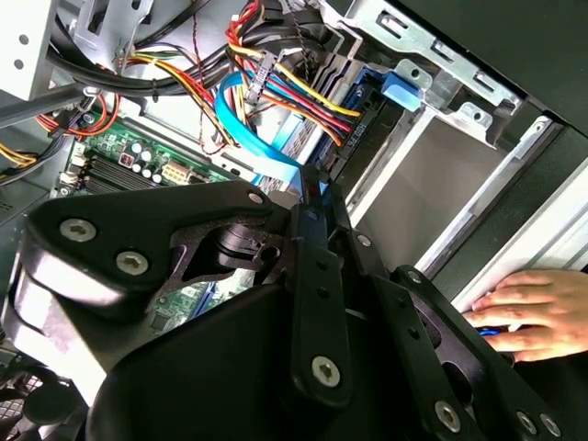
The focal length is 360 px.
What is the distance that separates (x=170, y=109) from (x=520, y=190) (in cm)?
26.1

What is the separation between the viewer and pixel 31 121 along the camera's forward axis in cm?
30.1

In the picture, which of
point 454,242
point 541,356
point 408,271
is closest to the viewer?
point 408,271

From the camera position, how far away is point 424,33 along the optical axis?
0.14 metres

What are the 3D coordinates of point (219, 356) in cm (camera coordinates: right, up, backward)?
(-1.4, -2.5, -6.6)

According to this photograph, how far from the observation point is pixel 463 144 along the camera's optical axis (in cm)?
22.8

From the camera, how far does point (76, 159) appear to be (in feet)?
0.94

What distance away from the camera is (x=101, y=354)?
6.4cm

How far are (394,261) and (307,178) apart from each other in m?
0.13

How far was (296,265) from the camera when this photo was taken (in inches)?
3.53

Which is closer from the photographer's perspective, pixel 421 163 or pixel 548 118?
pixel 548 118

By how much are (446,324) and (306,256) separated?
0.157 ft

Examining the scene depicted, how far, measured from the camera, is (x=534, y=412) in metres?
0.08

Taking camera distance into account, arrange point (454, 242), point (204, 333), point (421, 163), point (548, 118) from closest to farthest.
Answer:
point (204, 333), point (548, 118), point (454, 242), point (421, 163)

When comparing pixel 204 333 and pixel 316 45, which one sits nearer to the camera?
pixel 204 333

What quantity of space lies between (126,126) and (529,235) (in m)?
0.41

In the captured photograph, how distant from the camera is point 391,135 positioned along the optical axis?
0.17m

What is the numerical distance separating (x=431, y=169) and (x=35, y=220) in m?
0.24

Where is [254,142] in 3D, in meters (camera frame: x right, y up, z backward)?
(-0.016, 0.032, -0.153)

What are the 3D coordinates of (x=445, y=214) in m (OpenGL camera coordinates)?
(0.092, 0.003, -0.218)

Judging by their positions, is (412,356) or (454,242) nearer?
(412,356)

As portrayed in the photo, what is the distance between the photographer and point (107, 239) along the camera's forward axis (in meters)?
0.07

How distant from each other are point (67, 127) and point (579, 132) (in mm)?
302
